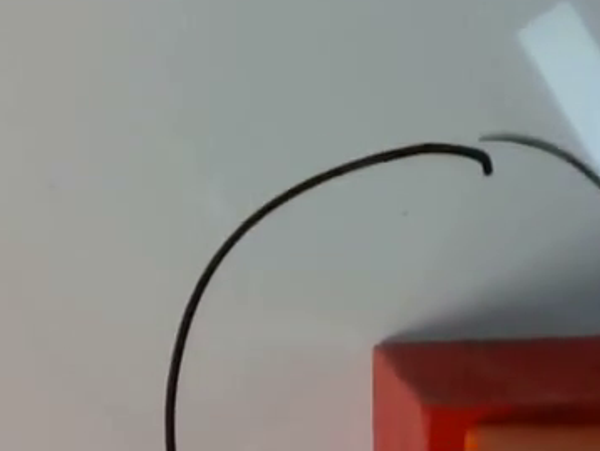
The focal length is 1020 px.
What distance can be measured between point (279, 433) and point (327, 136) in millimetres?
55

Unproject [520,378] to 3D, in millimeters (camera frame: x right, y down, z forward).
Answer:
(33, 23, 153)

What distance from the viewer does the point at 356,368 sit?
188 millimetres

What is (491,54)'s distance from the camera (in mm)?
189

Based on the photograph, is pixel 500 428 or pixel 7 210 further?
pixel 7 210

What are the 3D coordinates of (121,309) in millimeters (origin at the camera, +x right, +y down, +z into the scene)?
(-32, 15, 186)

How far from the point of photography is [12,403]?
186 mm

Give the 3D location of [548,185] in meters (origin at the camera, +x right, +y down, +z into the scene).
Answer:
(0.046, -0.008, 0.190)

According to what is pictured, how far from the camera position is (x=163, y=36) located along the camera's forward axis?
0.186 metres

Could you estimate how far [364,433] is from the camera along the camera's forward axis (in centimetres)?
18.9

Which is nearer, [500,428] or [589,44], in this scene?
[500,428]

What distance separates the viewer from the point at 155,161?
0.610 ft

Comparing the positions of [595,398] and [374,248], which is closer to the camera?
[595,398]

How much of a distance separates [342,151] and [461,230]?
2.6cm

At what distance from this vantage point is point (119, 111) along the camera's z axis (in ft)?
0.609

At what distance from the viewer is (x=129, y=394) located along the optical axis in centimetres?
18.7

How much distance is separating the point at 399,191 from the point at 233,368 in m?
0.044

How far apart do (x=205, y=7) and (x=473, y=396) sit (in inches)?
3.45

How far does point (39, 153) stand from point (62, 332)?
32mm

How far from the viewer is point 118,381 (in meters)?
0.187

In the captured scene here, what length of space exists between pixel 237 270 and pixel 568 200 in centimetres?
6.3
